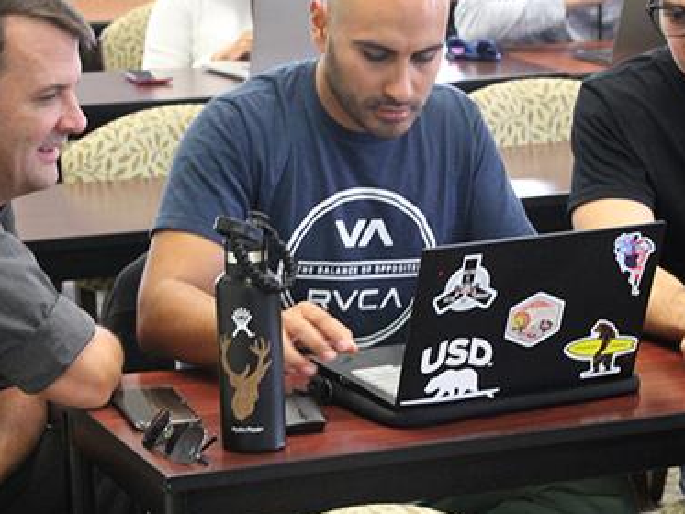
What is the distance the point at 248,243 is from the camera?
6.69 feet

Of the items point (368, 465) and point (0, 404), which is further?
point (0, 404)

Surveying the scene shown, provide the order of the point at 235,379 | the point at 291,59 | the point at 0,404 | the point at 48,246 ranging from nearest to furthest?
the point at 235,379 < the point at 0,404 < the point at 48,246 < the point at 291,59

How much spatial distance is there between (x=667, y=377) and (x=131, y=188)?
1.31m

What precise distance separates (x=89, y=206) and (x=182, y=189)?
79 centimetres

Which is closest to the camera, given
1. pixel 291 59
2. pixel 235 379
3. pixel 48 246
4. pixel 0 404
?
pixel 235 379

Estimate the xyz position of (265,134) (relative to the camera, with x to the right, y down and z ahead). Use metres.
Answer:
(-0.10, -0.16, 2.57)

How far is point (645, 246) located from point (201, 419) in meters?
0.51

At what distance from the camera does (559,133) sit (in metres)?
3.76

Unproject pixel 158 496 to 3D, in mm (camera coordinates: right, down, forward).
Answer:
(-183, 240, 2026)

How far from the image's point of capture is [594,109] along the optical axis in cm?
275

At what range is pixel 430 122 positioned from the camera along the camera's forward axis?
8.75 feet

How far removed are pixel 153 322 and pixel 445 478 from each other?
477mm

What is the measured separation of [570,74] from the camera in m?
4.44

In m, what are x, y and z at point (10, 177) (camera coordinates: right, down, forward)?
(-0.39, -0.09, 2.37)

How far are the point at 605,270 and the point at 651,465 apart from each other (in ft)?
0.75

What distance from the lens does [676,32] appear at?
104 inches

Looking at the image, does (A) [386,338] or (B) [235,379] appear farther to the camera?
(A) [386,338]

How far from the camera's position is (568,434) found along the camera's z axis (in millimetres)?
2144

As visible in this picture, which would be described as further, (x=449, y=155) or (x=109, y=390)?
(x=449, y=155)

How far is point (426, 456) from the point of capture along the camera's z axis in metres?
2.09

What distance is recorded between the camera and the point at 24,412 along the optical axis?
2475mm

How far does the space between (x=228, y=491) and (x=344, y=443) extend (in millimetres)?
141
